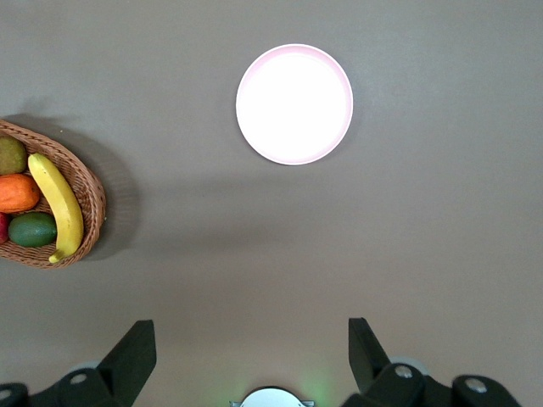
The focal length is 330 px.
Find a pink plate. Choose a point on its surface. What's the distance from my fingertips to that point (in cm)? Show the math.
Where the fingertips would meet: at (251, 324), depth: about 16.4 cm
Pink plate: at (293, 103), depth: about 56.4 cm
Forward = object depth - fingertip depth = 56.4 - 16.4 = 40.0 cm
Right of the fingertips: about 4.5 cm
Down from the fingertips: about -23.5 cm
Total distance = sqrt(forward^2 + right^2 + down^2) = sqrt(40.0^2 + 4.5^2 + (-23.5)^2) = 46.6 cm
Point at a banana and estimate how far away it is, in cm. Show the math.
Pixel: (58, 205)
Opposite edges: (48, 159), (69, 256)
Apparent size = sqrt((69 - 48)^2 + (256 - 159)^2) = 99 px
True size: about 17.5 cm
Depth = focal length * true size / apparent size = 330 * 17.5 / 99 = 58.3 cm
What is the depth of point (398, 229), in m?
0.615
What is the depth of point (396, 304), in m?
0.651
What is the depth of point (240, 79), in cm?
56.9
